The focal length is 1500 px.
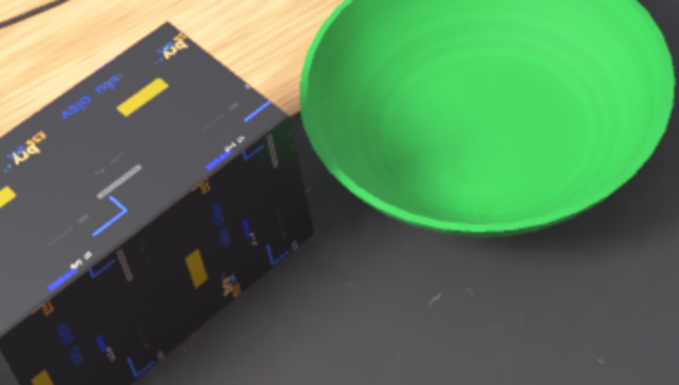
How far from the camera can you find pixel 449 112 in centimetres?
60.4

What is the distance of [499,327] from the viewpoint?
54.6 centimetres

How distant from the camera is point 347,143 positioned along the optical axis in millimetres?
583

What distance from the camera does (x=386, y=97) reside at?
607 millimetres

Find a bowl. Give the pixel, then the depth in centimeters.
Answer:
[486, 90], 60.8 centimeters

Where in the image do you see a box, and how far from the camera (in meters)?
(106, 227), 0.499 meters

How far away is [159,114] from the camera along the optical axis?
20.69 inches
